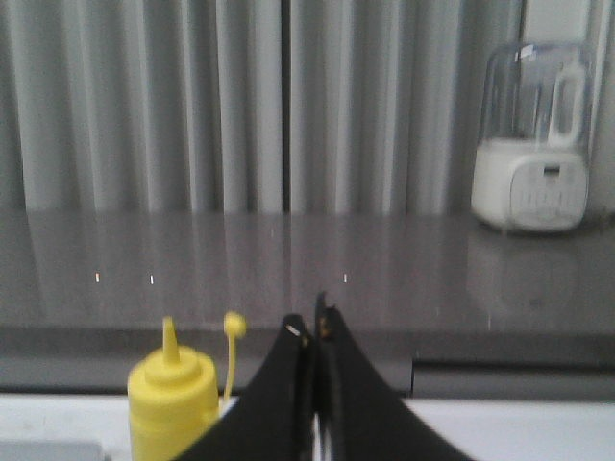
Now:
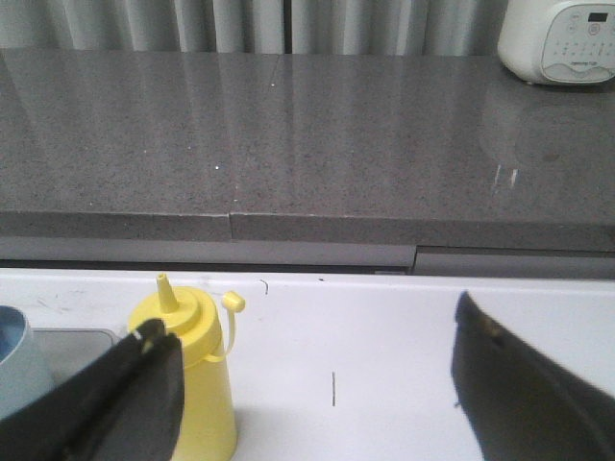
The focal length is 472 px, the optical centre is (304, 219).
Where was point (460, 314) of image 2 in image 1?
on the gripper
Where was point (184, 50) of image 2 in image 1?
[193, 209]
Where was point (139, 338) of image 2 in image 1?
on the gripper
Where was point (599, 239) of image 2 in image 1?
[588, 350]
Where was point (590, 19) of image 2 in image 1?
[545, 173]
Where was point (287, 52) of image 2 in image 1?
[286, 211]
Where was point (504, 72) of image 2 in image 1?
[480, 226]
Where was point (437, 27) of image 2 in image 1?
[417, 191]
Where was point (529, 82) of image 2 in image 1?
[504, 231]
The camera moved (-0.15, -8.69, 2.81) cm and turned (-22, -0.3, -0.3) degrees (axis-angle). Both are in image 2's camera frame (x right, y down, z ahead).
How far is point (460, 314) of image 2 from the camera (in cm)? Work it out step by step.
In image 1: it moves with the camera, so can't triangulate
Estimated depth ≈ 11.1 cm
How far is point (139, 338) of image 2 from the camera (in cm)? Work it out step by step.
In image 1: it moves with the camera, so can't triangulate
Estimated depth ≈ 9.9 cm
